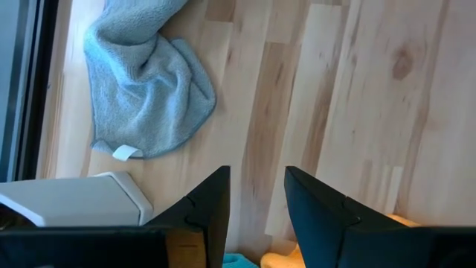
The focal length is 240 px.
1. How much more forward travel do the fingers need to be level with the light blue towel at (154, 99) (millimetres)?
around 206 mm
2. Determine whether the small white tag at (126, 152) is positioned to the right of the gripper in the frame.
no
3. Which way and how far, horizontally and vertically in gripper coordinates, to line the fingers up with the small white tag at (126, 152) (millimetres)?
left by 160 mm / down by 72 mm
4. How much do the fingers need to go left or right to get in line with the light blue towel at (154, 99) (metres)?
left by 0.119 m
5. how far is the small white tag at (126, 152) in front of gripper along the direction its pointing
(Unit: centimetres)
around 19.3 cm
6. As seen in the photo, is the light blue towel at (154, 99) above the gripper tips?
yes
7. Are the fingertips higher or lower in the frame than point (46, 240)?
higher
